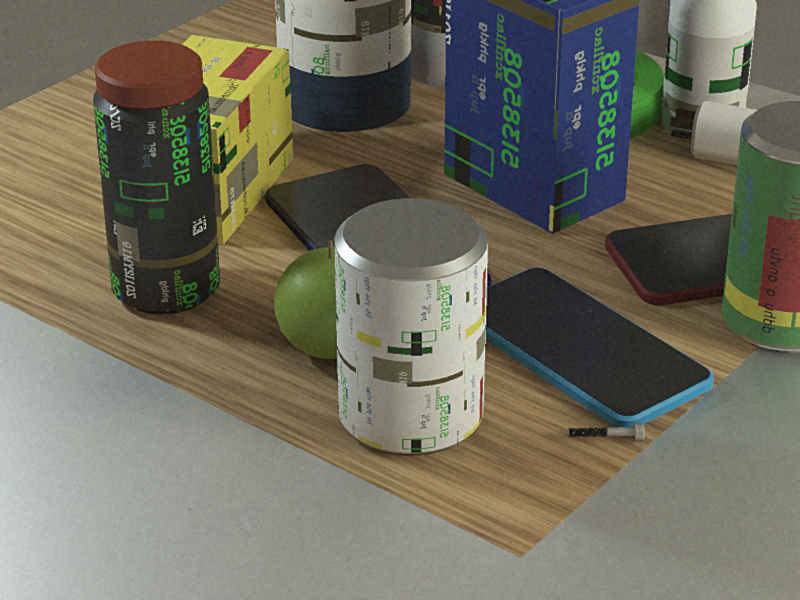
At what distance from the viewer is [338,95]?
4.058 ft

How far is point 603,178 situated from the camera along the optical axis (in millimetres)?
1149

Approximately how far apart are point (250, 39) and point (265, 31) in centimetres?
1.7

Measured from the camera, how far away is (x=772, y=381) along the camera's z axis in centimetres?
101.2

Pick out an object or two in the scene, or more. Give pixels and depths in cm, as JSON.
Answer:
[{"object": "can", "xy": [411, 325], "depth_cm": 91.1}, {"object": "bolt", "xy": [610, 432], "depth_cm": 96.4}]

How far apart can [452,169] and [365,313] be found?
0.29 metres

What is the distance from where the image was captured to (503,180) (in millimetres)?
1157

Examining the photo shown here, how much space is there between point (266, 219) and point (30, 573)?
13.20 inches

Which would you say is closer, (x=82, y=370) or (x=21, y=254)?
(x=82, y=370)

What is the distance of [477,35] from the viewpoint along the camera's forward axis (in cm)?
112.7

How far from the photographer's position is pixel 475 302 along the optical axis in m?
0.92

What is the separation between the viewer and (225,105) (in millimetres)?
1112

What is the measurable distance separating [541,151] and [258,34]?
0.33 metres

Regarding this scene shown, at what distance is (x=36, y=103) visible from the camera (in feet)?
4.22

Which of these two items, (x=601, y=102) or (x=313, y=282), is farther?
(x=601, y=102)

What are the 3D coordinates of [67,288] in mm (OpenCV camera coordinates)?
(-189, -7, 1091)

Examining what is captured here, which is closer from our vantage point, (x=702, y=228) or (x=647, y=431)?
(x=647, y=431)

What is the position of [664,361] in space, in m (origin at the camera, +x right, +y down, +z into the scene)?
(0.139, 0.032, 1.013)
